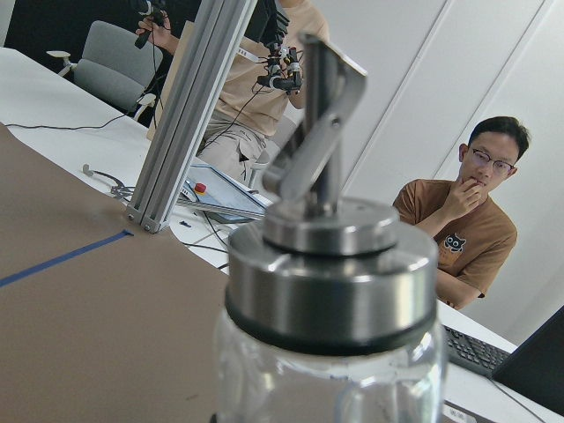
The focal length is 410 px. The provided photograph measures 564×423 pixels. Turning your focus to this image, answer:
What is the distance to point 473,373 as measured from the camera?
94.4cm

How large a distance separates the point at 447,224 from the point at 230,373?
132.8 centimetres

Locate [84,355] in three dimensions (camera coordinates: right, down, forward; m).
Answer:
(-0.199, 0.146, 0.408)

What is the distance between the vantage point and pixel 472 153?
139.5 cm

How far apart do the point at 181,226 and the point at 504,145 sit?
3.535 ft

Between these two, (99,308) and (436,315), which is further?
(99,308)

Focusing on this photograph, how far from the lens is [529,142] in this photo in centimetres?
137.9

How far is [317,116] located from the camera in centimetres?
22.1

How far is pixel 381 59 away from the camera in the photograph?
2.283 meters

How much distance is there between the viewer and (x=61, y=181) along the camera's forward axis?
0.667 m

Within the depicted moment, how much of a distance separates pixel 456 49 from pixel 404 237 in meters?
2.266

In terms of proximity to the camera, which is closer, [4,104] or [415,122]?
[4,104]

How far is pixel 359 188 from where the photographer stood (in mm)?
2471

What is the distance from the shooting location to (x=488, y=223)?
1442 millimetres

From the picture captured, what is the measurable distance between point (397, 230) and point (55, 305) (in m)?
0.386

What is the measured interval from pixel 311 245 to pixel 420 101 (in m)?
2.278

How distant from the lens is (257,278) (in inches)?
8.56

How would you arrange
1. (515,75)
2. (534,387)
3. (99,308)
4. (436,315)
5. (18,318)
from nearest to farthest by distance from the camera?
(436,315) < (18,318) < (99,308) < (534,387) < (515,75)

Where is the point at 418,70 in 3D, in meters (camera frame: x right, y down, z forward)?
(0.743, -0.766, 2.241)

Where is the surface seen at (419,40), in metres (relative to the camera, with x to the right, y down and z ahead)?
(0.741, -0.917, 2.206)

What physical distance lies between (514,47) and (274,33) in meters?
1.555

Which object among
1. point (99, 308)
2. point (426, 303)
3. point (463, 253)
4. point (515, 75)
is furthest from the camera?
point (515, 75)

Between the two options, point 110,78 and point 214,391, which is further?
point 110,78
